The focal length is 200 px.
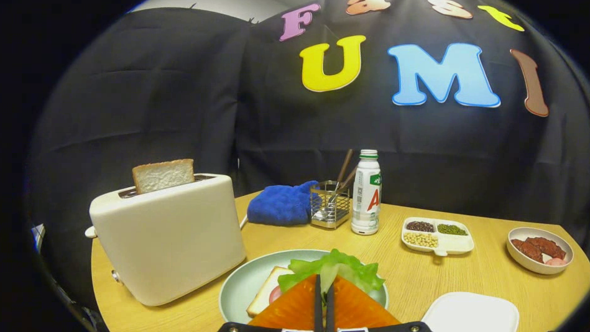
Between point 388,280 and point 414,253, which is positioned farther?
point 414,253

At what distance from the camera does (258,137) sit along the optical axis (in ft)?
3.19

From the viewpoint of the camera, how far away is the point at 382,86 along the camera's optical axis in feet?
1.95

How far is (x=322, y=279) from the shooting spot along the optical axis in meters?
0.12

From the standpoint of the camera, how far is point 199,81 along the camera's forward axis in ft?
3.00

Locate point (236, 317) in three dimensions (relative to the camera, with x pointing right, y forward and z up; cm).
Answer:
(-7.6, 16.0, -18.7)

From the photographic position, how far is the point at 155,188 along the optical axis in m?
0.24

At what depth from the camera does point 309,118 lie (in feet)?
2.57

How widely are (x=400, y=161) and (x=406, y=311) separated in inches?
20.02

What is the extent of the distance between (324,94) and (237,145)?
576mm

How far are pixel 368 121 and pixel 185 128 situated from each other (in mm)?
840

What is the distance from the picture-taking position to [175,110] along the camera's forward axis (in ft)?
2.80

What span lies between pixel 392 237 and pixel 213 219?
34.8 cm

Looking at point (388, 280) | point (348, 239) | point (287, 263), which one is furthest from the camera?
point (348, 239)

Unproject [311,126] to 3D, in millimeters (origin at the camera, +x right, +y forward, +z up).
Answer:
(59, 780, 177)

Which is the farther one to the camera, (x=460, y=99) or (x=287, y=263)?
(x=460, y=99)

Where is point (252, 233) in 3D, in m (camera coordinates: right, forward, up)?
(-0.103, 0.436, -0.172)

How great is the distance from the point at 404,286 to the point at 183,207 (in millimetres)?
321

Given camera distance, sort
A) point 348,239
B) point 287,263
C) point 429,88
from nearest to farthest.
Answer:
point 287,263 → point 348,239 → point 429,88

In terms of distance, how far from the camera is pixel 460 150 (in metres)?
0.45

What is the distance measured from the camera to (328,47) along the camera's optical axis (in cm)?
71.4

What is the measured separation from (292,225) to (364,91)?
0.55 m

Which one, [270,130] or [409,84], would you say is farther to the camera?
[270,130]
